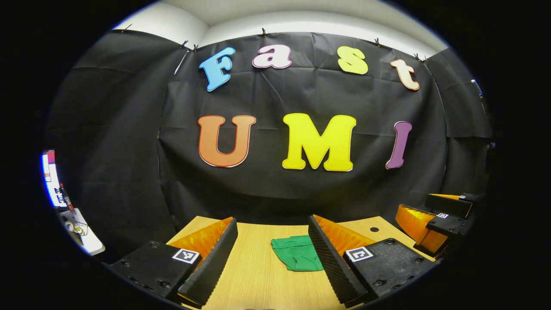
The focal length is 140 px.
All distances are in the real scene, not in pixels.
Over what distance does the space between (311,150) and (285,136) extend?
13.8 centimetres

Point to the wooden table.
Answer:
(258, 275)

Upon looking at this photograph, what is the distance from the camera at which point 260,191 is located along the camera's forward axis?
0.614 metres

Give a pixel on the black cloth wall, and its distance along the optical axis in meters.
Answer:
[275,190], 0.612 meters

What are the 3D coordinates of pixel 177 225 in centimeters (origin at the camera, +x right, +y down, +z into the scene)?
(-63.8, 51.5, 63.3)

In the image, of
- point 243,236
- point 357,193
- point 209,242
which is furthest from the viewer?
point 357,193

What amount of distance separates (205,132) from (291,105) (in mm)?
437

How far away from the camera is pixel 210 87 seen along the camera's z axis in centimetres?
61.3

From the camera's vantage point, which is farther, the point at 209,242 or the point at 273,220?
the point at 273,220

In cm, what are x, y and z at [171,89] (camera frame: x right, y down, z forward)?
(-59.8, -44.4, 54.1)

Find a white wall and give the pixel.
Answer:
(301, 17)

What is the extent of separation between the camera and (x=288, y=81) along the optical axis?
1.881 feet

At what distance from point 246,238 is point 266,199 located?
23.2cm

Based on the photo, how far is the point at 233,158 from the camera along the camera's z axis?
616 mm

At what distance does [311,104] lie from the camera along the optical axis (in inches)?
22.58

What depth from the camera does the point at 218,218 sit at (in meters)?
0.654

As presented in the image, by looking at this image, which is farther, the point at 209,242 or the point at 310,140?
the point at 310,140

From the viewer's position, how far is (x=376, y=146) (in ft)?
1.740

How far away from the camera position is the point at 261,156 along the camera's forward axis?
0.613 metres

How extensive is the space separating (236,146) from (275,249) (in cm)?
52.2
